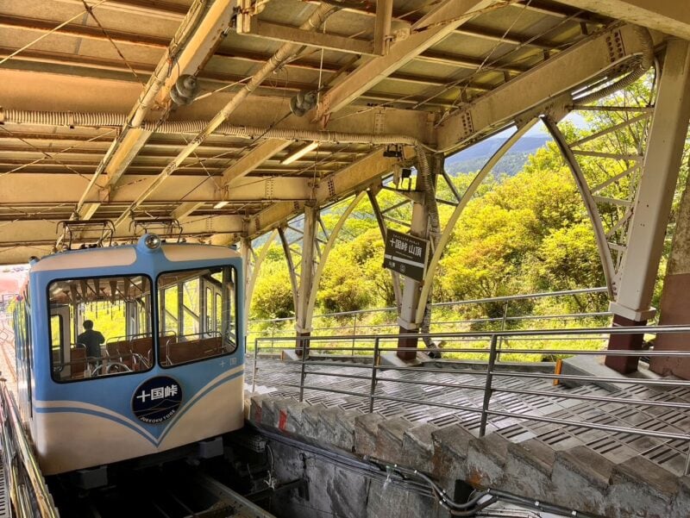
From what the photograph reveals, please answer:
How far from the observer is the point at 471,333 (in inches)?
160

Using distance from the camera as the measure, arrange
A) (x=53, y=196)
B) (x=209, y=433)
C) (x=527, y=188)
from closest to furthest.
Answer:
(x=209, y=433), (x=53, y=196), (x=527, y=188)

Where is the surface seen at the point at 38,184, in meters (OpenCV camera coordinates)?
(-5.19, -1.27, 8.97)

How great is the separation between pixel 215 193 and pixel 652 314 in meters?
7.92

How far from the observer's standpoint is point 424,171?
801 centimetres

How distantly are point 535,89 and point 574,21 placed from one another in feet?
2.97

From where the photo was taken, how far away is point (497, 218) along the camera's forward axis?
19.5 meters

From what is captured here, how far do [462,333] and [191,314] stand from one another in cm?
309

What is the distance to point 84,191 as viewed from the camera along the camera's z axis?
9289 millimetres

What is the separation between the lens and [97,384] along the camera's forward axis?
5207 mm

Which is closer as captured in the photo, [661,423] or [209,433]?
[661,423]

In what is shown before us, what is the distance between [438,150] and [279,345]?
1524 cm

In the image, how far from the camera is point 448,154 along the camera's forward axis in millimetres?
8359

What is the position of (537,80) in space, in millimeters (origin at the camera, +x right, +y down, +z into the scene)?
(2311, -2141, 6359)

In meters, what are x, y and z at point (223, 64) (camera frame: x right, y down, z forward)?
(-1.30, -2.09, 5.70)

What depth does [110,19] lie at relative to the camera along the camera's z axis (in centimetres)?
455

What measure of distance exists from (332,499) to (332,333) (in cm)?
1697

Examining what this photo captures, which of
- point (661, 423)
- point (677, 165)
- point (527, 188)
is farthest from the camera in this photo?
point (527, 188)

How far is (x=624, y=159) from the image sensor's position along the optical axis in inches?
216

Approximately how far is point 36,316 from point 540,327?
45.1 ft

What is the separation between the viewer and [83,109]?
5.70m

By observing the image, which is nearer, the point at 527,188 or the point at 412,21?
the point at 412,21

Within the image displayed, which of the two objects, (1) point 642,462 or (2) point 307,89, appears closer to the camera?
(1) point 642,462
